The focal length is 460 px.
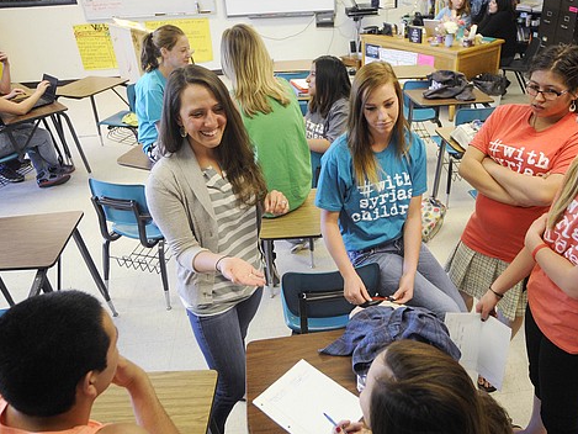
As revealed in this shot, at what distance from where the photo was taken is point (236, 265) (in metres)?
1.46

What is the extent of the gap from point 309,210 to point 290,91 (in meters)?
0.63

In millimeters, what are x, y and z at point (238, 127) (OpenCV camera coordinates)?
(-178, -322, 1668)

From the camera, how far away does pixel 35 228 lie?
2529mm

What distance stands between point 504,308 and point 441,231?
1.62 metres

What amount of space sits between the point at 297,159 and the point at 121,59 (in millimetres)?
2477

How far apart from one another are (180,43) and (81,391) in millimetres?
2455

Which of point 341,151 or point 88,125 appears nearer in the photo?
point 341,151

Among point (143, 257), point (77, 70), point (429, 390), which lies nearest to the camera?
point (429, 390)

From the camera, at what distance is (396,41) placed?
587cm

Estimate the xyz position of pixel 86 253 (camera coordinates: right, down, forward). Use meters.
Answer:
(-1.19, 0.22, 2.82)

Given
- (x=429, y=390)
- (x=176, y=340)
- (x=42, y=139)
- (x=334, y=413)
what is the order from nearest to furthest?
(x=429, y=390)
(x=334, y=413)
(x=176, y=340)
(x=42, y=139)

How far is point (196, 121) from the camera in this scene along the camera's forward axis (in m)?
1.51

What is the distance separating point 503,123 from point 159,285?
2424 millimetres

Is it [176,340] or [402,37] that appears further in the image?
[402,37]

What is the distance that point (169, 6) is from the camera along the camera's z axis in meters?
7.02

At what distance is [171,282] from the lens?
3.22m

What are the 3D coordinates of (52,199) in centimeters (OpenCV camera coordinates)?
(-217, -17, 445)

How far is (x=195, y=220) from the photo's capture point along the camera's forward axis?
62.0 inches

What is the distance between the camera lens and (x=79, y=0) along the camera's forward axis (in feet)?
22.8

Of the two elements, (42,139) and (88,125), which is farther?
(88,125)

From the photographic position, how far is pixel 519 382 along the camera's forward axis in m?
2.20

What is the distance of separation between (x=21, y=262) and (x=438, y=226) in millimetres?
2298
